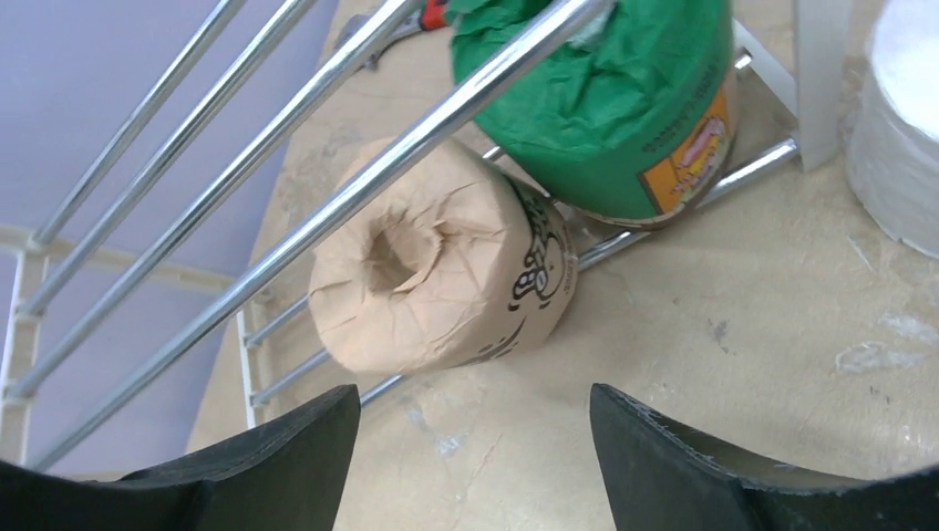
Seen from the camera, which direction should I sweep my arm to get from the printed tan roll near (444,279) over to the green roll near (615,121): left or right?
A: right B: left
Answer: A
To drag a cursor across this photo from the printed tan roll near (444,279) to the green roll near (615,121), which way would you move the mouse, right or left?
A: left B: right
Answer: B
